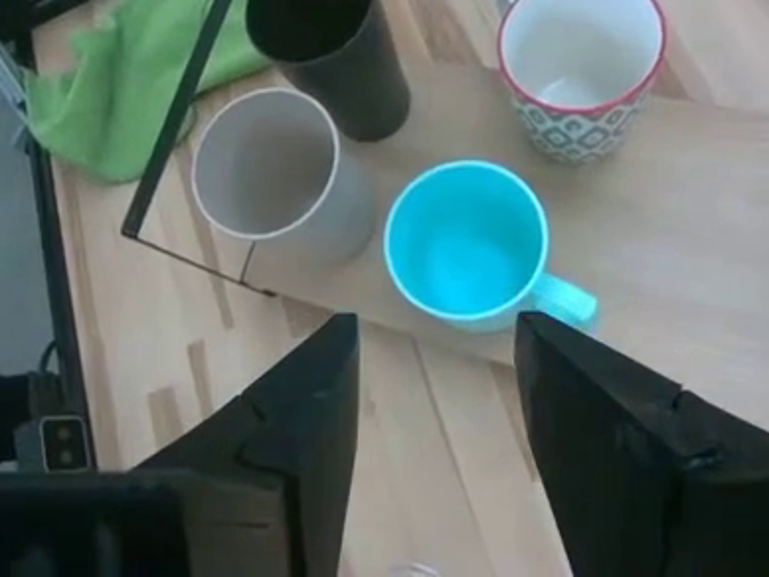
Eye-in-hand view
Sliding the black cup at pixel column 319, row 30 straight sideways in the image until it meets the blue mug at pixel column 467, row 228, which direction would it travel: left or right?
right

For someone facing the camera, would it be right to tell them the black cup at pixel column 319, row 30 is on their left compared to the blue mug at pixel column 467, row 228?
no

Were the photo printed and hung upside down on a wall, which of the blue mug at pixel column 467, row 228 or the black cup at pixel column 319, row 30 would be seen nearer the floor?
the black cup

